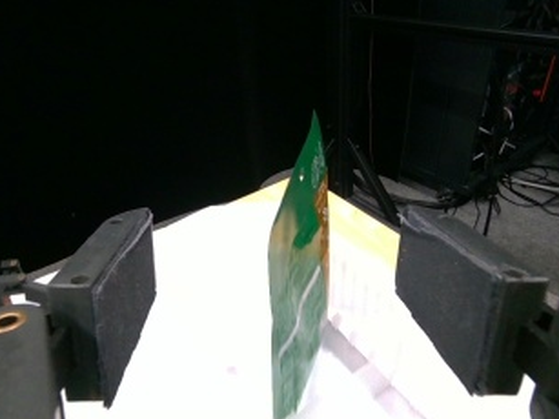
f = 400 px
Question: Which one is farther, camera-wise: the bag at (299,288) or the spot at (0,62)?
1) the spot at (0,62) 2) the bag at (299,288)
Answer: 1

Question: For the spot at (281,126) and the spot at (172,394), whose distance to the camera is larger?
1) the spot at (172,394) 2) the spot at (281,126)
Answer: 2

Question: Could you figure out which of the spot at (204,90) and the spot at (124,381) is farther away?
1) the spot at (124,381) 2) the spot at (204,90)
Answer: 2

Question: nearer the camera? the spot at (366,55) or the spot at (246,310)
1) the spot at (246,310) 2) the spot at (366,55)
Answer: 1

